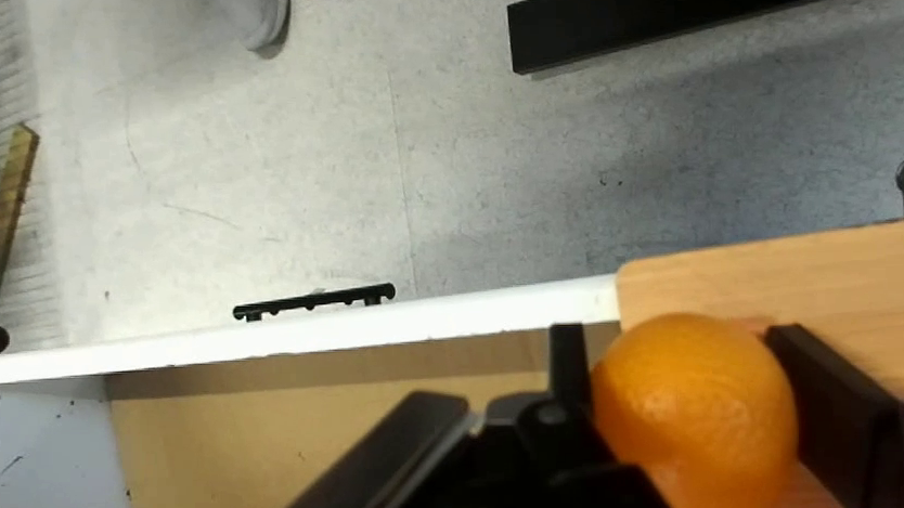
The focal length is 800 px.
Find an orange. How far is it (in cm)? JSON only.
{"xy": [693, 393], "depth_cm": 14.7}
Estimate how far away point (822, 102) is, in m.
0.678
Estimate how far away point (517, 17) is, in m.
0.793
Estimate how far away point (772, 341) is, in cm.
16.8
